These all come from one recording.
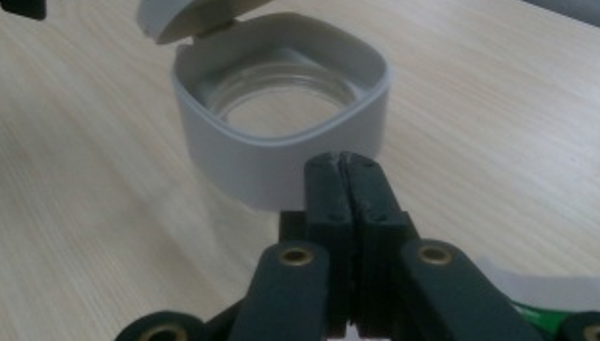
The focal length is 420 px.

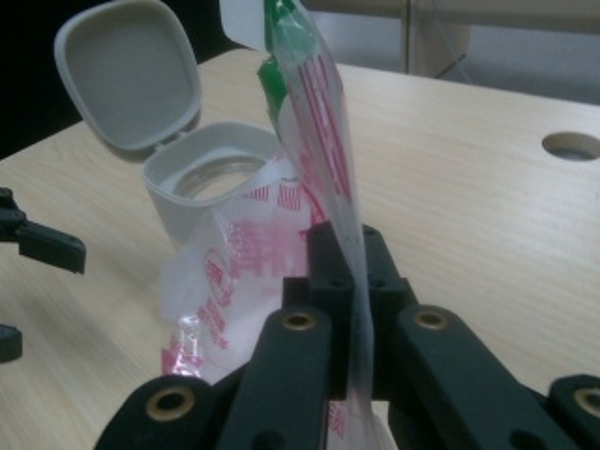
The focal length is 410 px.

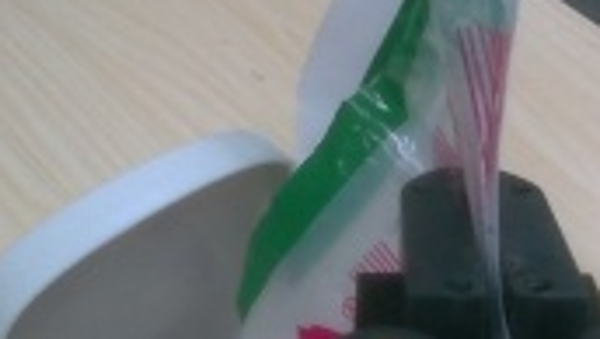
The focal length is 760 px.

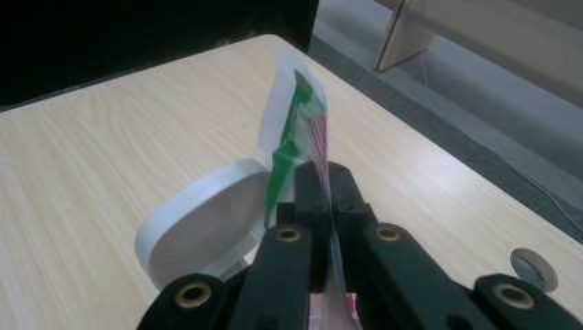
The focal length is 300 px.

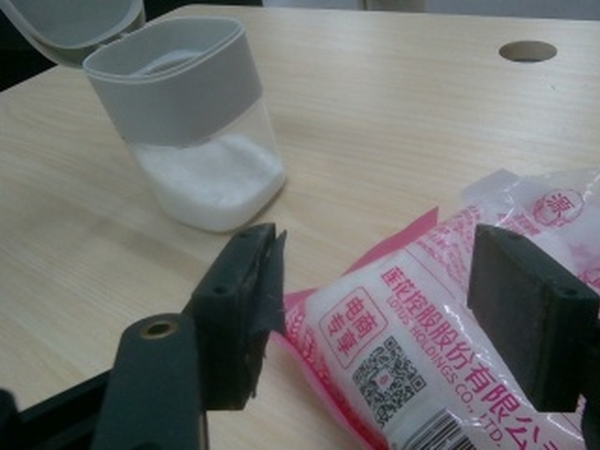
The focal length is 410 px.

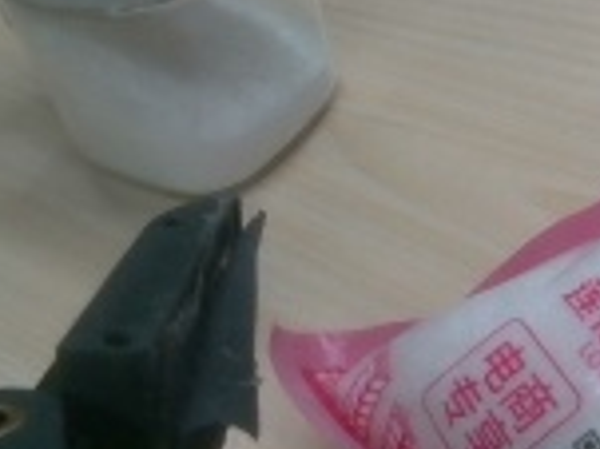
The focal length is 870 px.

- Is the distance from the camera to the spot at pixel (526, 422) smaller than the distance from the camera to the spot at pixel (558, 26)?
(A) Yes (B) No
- (A) Yes
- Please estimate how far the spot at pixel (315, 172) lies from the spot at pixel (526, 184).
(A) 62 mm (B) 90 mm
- (A) 62 mm
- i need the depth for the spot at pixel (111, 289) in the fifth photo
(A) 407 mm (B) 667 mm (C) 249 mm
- (C) 249 mm
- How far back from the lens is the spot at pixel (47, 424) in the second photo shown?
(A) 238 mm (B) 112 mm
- (A) 238 mm
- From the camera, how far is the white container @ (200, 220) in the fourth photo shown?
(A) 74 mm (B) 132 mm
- (B) 132 mm
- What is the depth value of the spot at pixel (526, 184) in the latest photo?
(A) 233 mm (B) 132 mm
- (A) 233 mm
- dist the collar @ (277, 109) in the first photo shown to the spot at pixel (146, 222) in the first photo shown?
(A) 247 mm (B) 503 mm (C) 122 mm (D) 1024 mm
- (C) 122 mm
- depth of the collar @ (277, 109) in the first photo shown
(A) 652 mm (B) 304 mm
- (B) 304 mm
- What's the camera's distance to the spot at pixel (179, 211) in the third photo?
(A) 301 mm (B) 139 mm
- (B) 139 mm
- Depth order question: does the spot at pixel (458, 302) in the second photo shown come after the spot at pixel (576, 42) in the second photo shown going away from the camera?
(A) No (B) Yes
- (A) No
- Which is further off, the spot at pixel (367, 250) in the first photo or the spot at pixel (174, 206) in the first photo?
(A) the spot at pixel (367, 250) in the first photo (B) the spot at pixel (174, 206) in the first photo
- (B) the spot at pixel (174, 206) in the first photo
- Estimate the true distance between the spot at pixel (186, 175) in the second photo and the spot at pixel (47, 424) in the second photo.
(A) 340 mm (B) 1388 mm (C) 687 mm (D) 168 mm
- (D) 168 mm
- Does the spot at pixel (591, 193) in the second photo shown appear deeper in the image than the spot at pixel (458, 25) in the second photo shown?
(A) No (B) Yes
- (A) No
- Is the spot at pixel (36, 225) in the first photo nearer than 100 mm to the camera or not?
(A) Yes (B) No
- (B) No
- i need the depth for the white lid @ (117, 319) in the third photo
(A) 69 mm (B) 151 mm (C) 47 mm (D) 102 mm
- (B) 151 mm
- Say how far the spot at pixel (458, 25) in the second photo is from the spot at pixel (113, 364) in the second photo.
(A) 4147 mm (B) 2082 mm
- (B) 2082 mm
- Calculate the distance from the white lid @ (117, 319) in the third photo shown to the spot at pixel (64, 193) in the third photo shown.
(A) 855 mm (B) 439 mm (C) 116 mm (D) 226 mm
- (D) 226 mm
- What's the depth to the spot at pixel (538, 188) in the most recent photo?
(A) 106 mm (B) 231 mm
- (B) 231 mm
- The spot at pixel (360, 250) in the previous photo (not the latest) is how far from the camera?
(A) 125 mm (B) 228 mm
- (B) 228 mm
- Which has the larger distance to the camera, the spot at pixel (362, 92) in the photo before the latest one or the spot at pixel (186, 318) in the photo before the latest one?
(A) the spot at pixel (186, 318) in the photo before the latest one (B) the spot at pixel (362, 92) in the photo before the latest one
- (B) the spot at pixel (362, 92) in the photo before the latest one
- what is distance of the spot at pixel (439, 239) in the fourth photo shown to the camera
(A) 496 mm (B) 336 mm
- (B) 336 mm
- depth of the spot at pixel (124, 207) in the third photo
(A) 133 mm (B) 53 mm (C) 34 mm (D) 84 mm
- (A) 133 mm
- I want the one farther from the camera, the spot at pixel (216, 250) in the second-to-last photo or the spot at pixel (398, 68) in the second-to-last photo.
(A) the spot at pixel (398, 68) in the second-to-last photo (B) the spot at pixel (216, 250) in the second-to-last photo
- (A) the spot at pixel (398, 68) in the second-to-last photo
